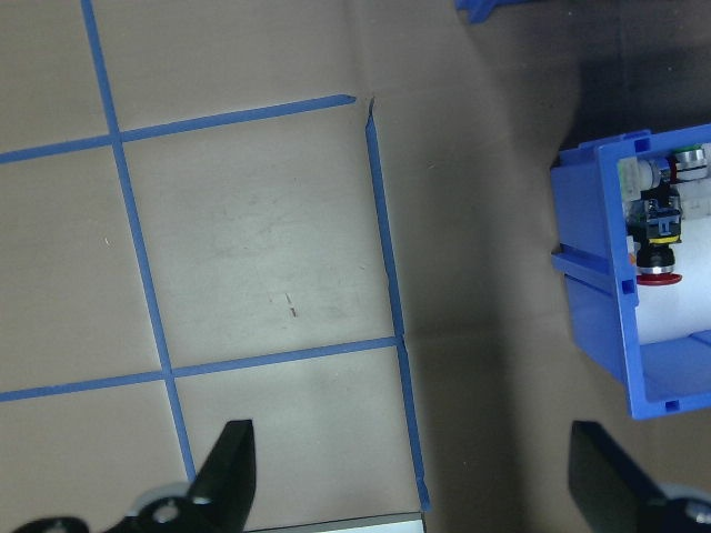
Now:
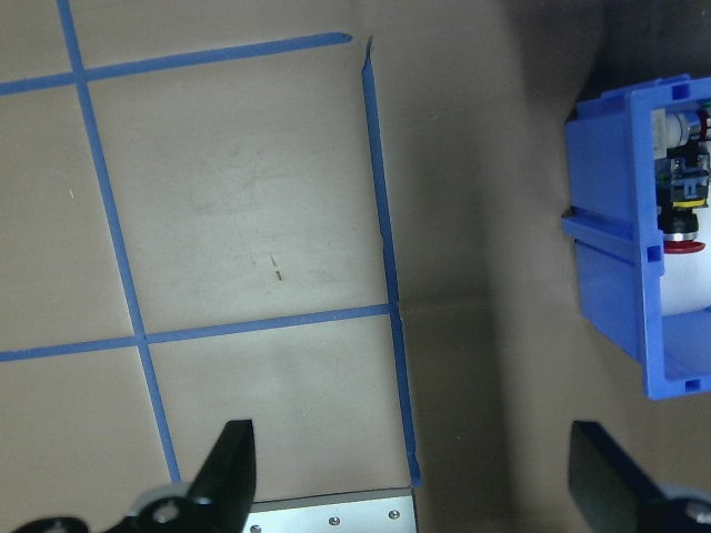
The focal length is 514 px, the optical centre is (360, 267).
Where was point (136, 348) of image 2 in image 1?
[163, 381]
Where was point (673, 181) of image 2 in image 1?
[648, 220]
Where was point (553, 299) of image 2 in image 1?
[548, 329]
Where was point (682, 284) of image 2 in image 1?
[665, 313]
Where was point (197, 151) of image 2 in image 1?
[219, 201]
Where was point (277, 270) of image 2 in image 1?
[292, 307]
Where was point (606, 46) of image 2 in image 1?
[583, 100]
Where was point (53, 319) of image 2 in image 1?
[88, 356]
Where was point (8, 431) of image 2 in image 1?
[43, 462]
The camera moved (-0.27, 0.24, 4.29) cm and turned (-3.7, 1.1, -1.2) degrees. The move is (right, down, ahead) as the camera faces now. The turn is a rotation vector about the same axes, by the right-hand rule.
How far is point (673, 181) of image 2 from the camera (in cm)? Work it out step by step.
Same point in image 1: (648, 220)
Lens distortion: small
Corrected for the turn = (648, 220) rotated by (3.7, -1.1, 1.2) degrees = (639, 193)
Shift in x = 639 - 673 = -34 px
Pixels from centre = 639 - 360 = 279 px
Depth = (focal length × move right - pixels from centre × move ahead) / shift = (514 × (-0.27) - 279 × 4.29) / (-34) = (-138.78 - 1196.91) / (-34) = -1335.69 / (-34) = 39.3 cm
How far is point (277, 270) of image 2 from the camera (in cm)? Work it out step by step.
Same point in image 1: (292, 307)
Lens distortion: small
Corrected for the turn = (292, 307) rotated by (3.7, -1.1, 1.2) degrees = (282, 272)
Shift in x = 282 - 277 = 5 px, too small to triangulate
Estimated depth ≈ 46.7 cm
